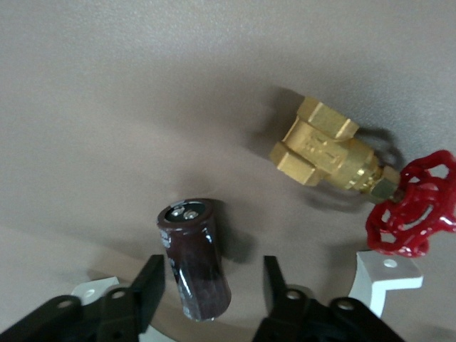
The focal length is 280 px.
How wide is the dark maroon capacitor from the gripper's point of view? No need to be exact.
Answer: Side to side, the width of the dark maroon capacitor is about 1 in.
